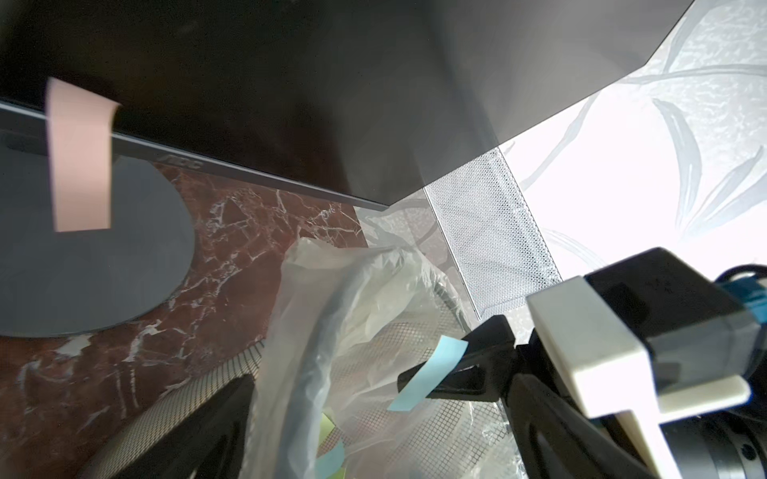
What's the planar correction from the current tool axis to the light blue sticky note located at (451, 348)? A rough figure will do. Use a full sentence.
The sideways and vertical offset from the gripper's axis to the light blue sticky note located at (451, 348) is 4 centimeters to the right and 4 centimeters down.
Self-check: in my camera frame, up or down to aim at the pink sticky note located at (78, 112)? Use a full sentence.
In image space, the end effector points at the pink sticky note located at (78, 112) after moving up.
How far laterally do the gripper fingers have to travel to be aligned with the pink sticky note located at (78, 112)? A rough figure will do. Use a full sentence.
The arm's lateral step to align the jaws with the pink sticky note located at (78, 112) is 13 centimeters to the left.
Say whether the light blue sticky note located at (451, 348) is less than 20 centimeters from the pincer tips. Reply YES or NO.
YES.
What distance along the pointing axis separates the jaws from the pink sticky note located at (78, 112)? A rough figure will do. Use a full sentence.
The axial distance from the jaws to the pink sticky note located at (78, 112) is 7 centimeters.
